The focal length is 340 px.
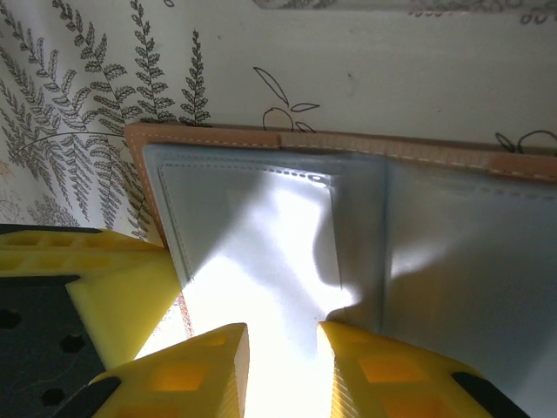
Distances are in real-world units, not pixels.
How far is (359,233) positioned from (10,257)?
0.339 ft

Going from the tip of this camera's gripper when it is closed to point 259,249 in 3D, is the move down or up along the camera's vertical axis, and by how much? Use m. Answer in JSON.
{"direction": "up", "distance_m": 0.024}

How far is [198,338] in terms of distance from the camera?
80mm

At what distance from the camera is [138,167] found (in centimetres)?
11.9

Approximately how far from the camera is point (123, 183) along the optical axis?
0.430ft

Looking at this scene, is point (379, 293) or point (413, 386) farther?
point (379, 293)

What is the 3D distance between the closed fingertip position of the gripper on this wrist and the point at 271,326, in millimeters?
16

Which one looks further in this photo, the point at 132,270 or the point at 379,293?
the point at 132,270

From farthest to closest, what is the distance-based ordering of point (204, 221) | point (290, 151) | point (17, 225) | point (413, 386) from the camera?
point (17, 225) → point (204, 221) → point (290, 151) → point (413, 386)

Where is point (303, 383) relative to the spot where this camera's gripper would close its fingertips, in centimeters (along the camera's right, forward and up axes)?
(0.6, 2.1, -2.4)

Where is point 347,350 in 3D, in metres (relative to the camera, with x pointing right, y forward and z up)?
(0.014, 0.072, -0.030)

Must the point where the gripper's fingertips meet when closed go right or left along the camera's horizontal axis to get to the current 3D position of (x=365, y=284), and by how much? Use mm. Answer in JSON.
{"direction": "right", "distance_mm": 20}

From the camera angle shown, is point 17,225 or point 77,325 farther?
point 17,225

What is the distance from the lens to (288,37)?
2.81 inches

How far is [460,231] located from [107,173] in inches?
4.96

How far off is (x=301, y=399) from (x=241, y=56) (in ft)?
0.37

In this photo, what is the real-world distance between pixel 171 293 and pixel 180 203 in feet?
0.12

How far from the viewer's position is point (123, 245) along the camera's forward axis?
0.408 ft

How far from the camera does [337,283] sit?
0.282 ft

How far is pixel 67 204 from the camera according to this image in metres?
0.17

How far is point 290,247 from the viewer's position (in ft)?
0.29

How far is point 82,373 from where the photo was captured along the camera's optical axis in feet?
0.33

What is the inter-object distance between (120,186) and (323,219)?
0.09 meters

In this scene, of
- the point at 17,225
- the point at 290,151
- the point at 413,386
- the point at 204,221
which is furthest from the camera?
the point at 17,225

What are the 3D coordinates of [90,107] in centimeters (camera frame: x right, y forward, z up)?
(-6.8, 12.1, 3.6)

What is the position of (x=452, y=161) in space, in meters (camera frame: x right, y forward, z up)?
(0.032, 0.064, 0.009)

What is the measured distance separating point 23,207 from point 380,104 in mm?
223
